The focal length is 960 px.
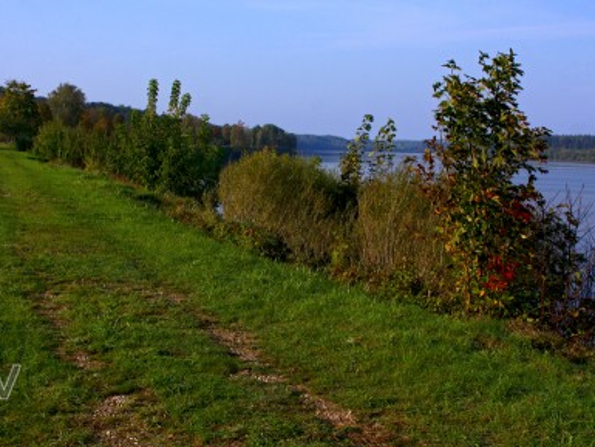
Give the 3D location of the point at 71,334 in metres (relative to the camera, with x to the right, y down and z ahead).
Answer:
(-1.67, 0.83, 7.13)

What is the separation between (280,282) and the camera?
374 inches

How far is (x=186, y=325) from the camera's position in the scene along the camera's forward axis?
24.7 ft

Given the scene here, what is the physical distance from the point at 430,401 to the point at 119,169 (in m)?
24.9

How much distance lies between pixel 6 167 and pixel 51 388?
103 ft

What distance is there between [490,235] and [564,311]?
0.97 m

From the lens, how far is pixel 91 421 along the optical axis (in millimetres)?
5107

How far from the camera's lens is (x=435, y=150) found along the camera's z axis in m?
8.86

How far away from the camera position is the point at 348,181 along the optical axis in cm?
1730

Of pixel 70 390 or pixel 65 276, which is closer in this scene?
pixel 70 390

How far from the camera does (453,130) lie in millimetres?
8611

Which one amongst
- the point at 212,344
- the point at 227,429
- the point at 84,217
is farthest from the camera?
the point at 84,217

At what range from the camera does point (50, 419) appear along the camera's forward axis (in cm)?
514

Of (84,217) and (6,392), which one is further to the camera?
(84,217)

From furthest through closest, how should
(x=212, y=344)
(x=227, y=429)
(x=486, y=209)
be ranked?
(x=486, y=209), (x=212, y=344), (x=227, y=429)

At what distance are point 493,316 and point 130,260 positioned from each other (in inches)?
181

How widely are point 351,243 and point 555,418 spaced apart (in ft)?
23.7

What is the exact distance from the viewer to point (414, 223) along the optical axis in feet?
35.2

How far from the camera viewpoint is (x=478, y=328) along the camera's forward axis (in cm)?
740

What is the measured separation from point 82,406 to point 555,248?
5.36 metres

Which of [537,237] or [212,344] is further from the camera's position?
[537,237]

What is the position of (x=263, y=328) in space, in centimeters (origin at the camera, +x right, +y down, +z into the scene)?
(-26, 82, 750)

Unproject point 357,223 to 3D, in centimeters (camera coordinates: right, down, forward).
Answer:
(81, 0, 1270)
